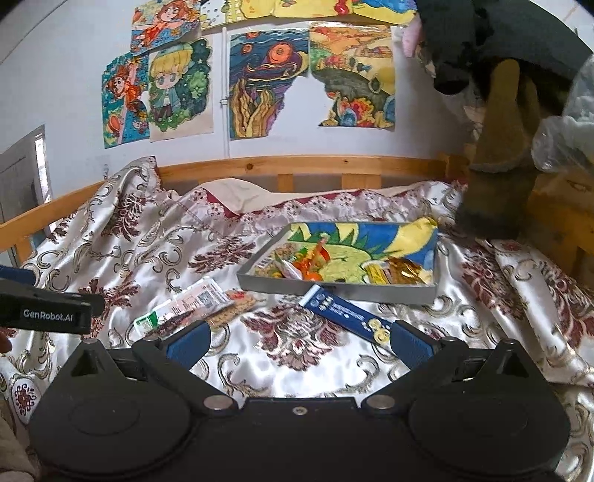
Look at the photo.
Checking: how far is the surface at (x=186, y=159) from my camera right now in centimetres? 87 cm
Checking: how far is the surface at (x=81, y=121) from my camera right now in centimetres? 81 cm
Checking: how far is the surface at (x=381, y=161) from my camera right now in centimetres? 76 cm
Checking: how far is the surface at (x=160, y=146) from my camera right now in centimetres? 85 cm
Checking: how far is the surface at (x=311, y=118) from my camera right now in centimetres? 79 cm
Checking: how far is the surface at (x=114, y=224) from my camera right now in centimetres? 58 cm
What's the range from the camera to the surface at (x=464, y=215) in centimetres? 44 cm
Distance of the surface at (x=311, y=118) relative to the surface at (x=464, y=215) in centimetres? 56 cm
